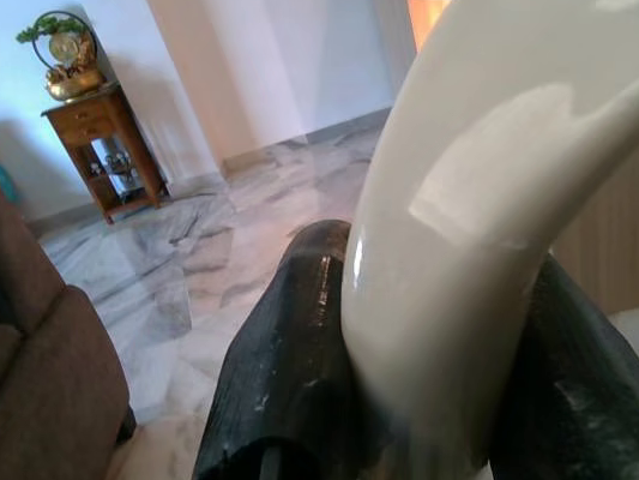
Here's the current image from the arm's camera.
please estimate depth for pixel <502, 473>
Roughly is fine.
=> approx. 60 millimeters
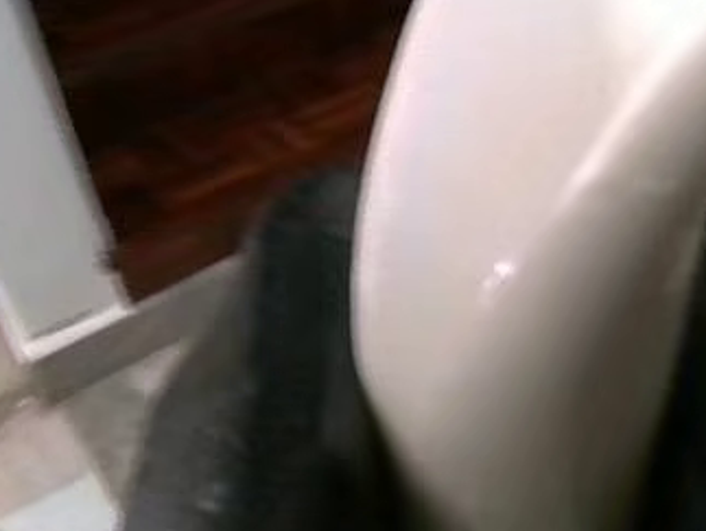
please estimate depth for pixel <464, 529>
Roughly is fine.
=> approx. 64 millimeters
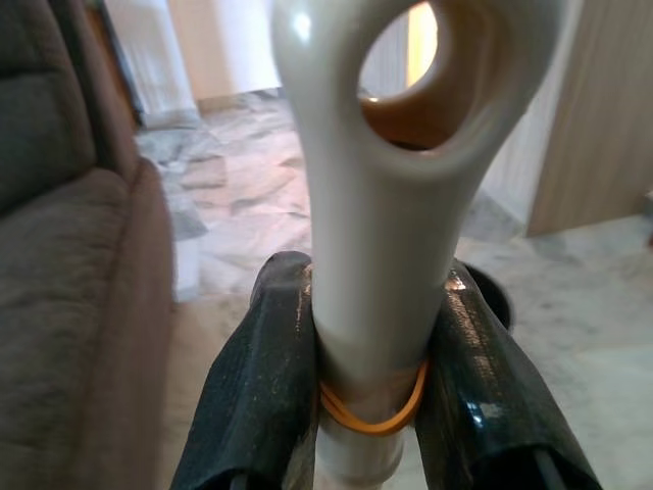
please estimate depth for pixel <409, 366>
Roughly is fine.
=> approx. 68 millimeters
